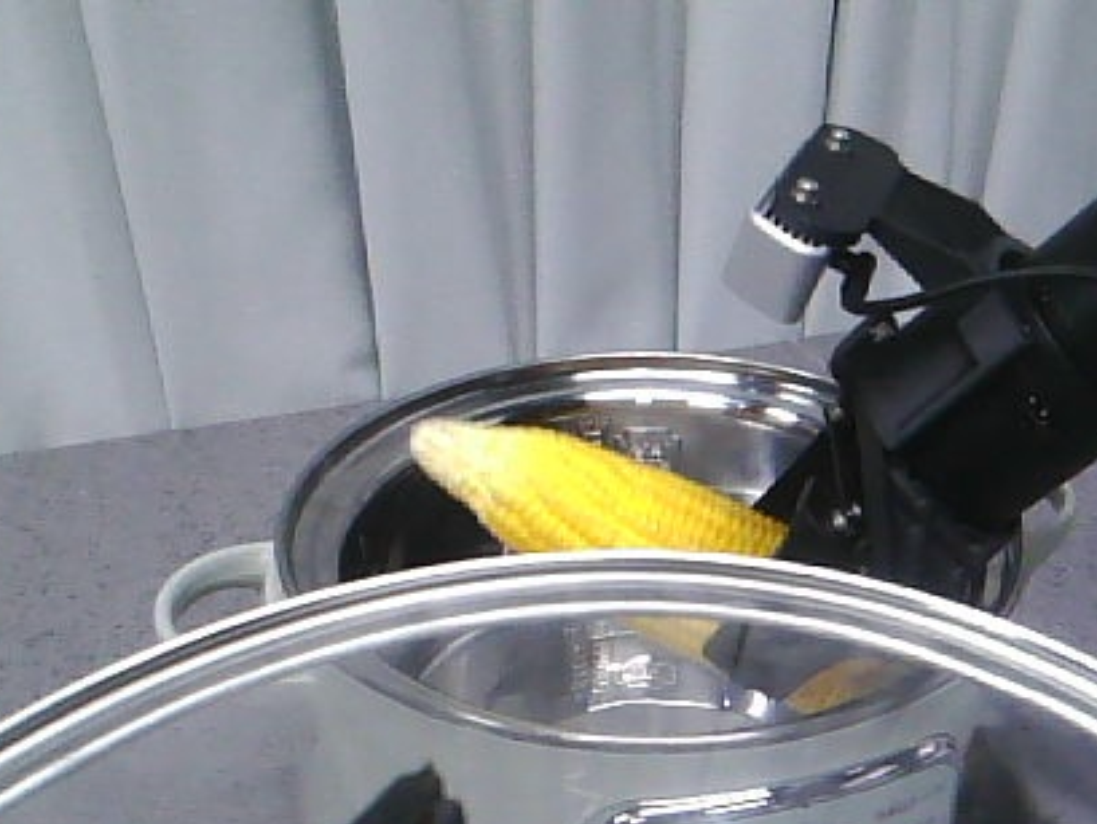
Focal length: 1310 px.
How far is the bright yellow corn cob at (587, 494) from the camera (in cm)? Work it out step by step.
Actual size: about 11.0 cm
Edge pixels: (432, 481), (753, 509)
Size in pixels = sqrt((753 - 432)^2 + (509 - 481)^2) = 322 px
Depth = focal length * actual size / size in pixels = 1310 * 11.0 / 322 = 44.8 cm
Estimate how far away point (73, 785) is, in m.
0.16
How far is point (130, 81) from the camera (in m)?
0.63
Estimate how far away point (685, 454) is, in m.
0.52
